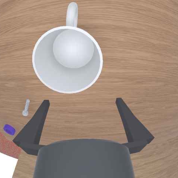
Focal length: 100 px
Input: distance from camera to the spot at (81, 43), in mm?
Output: Approximately 181 mm
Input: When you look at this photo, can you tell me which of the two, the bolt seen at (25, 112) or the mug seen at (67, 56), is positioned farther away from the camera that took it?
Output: The bolt
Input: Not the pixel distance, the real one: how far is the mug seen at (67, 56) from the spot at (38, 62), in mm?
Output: Approximately 79 mm
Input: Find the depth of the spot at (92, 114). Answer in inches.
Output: Approximately 11.3 in
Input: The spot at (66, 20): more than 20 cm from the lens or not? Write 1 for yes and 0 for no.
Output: 0
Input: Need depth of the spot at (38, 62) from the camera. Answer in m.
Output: Approximately 0.125 m
